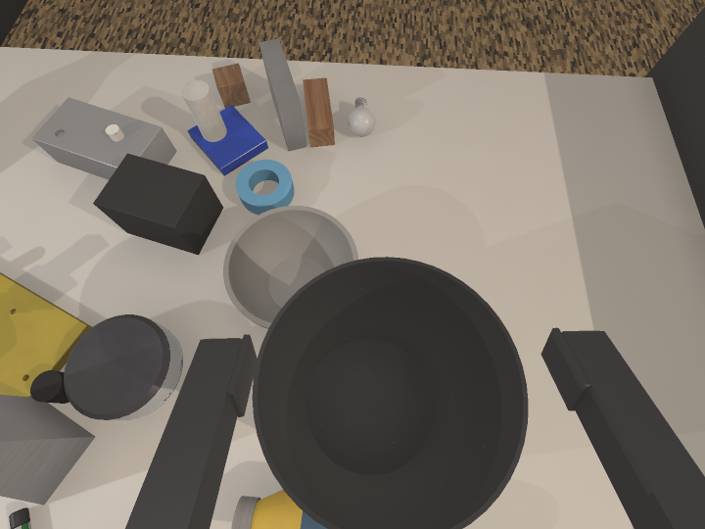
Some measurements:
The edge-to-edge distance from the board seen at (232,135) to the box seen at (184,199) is 4 centimetres.
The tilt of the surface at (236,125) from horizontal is 0 degrees.
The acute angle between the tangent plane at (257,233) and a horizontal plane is 76 degrees.
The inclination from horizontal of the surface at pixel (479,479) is 90 degrees.
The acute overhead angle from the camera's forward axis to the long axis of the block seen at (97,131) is 71 degrees.
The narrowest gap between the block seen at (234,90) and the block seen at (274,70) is 3 centimetres.
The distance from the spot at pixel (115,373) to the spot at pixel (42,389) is 6 centimetres.
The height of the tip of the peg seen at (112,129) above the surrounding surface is 1 centimetre.
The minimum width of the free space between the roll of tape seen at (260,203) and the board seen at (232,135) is 2 centimetres.
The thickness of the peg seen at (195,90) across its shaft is 3 centimetres.
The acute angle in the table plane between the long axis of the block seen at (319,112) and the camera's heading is 9 degrees.
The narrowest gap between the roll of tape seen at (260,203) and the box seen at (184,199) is 2 centimetres.
